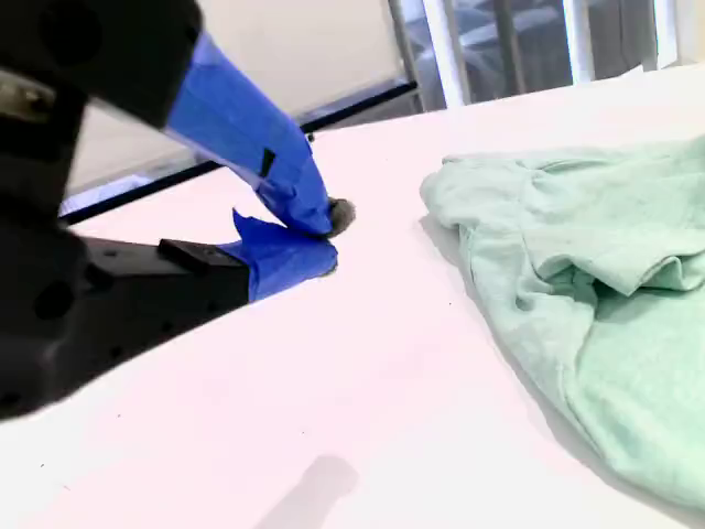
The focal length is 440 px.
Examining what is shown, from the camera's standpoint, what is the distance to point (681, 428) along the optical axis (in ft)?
0.31

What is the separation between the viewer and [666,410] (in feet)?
0.33

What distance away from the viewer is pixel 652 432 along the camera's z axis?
0.315ft

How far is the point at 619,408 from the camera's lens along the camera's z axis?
103mm

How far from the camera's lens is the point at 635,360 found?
0.11 meters

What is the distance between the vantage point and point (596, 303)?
13.3 cm

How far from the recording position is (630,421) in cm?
10.0

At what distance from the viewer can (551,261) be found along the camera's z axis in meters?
0.14

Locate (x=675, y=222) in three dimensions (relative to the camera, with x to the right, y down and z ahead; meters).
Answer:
(0.107, -0.016, 0.143)

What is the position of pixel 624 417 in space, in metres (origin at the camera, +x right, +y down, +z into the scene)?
(0.063, 0.034, 0.101)

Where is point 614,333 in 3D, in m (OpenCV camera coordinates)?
(0.074, 0.018, 0.123)

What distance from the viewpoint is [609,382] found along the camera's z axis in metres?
0.11

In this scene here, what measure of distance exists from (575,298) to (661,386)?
0.04 metres
